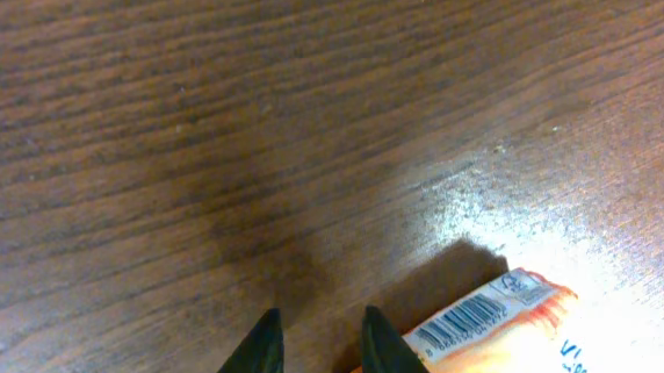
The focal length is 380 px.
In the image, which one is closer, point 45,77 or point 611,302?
point 45,77

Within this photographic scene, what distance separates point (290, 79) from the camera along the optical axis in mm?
89

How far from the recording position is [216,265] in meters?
0.09

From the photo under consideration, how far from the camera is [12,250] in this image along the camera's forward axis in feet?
0.25

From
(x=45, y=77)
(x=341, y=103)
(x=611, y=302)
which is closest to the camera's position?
(x=45, y=77)

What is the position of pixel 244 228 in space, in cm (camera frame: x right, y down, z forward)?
(-2.2, 1.0, 9.2)

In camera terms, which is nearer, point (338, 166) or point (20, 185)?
point (20, 185)

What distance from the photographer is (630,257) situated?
0.514 ft

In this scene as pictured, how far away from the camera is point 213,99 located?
0.08 meters

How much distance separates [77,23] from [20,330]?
0.07 metres

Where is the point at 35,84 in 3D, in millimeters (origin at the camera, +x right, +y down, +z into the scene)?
(-57, -20, 71)

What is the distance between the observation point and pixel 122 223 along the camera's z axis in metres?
0.08

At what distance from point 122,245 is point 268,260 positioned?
34mm

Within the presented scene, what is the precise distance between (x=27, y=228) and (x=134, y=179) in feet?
0.07

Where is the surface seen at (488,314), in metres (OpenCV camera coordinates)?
(0.044, 0.036, 0.106)

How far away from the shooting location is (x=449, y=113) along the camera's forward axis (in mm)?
107

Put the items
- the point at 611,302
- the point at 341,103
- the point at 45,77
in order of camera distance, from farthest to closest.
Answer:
1. the point at 611,302
2. the point at 341,103
3. the point at 45,77

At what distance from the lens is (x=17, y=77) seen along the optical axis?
70 millimetres

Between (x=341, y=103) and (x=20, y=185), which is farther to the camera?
(x=341, y=103)

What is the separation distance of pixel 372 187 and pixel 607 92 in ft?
0.31

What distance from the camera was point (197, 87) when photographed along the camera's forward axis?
0.08m

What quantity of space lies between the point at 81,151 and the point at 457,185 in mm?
97

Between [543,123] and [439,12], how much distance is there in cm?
5.2
